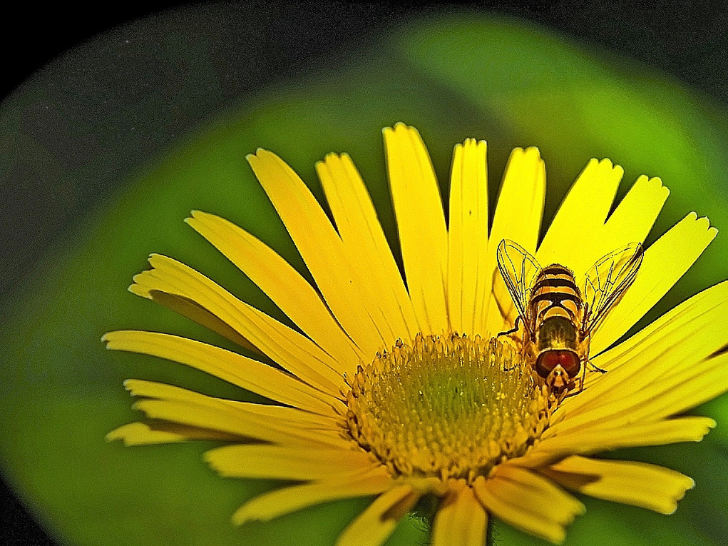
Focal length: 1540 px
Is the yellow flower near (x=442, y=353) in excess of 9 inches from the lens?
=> No.
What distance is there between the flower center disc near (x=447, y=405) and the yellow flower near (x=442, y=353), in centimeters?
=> Roughly 1.1 centimeters.
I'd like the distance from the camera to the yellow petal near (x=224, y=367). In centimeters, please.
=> Roughly 11.7 centimeters.
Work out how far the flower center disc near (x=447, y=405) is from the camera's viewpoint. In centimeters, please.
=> Roughly 11.5 centimeters.
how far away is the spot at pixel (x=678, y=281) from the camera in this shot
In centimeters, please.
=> Roughly 12.8 centimeters.
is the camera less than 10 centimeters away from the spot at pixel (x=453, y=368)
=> No.
